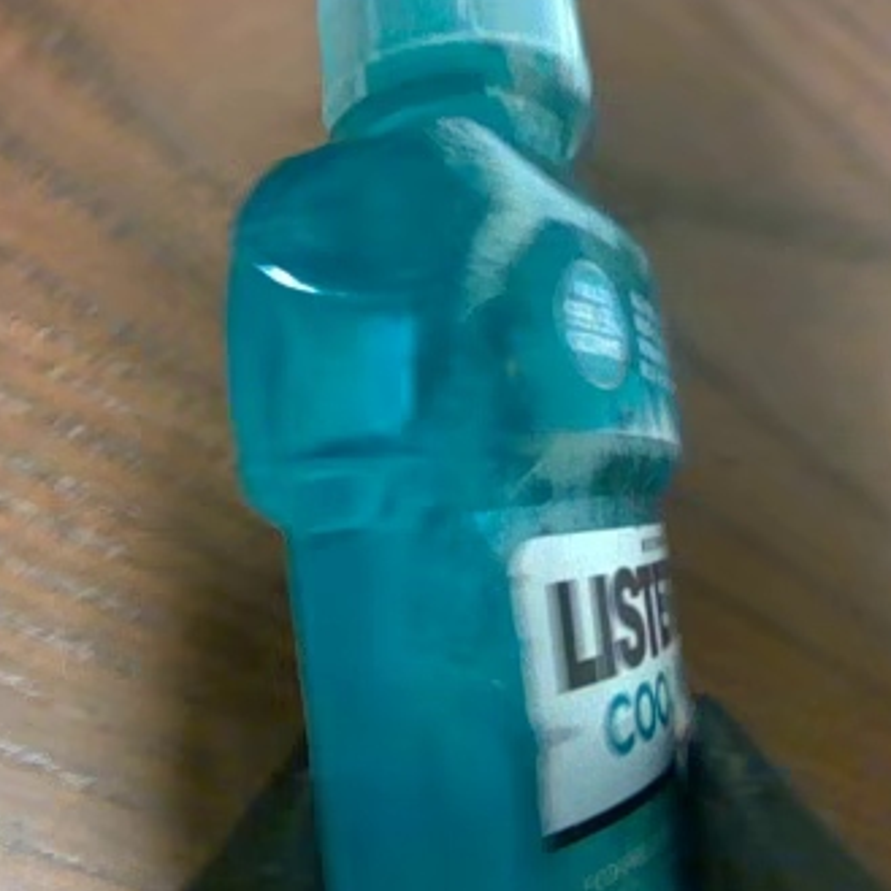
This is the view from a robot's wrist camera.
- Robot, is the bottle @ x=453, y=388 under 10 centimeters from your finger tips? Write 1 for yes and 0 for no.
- 1
